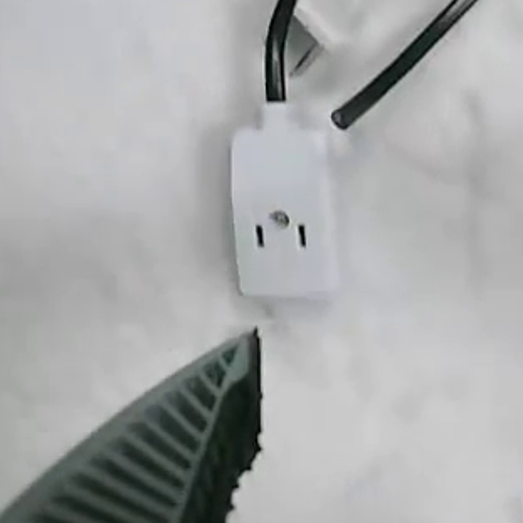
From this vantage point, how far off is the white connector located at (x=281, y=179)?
around 21.6 cm
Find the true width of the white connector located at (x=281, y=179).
around 2.9 cm
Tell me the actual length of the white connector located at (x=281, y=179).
around 5.7 cm
